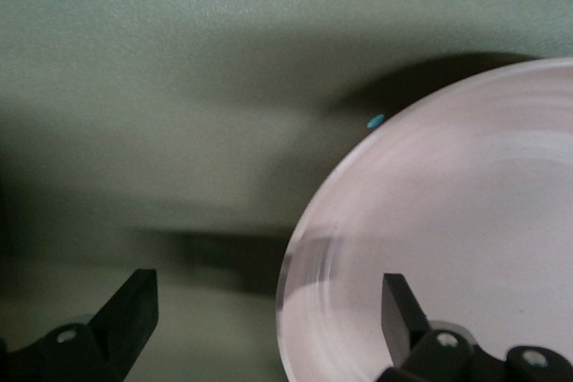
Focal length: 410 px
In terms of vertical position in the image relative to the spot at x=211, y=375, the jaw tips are further up.
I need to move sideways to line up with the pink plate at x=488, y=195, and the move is 8.4 cm to the right.
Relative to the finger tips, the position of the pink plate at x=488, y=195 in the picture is higher.
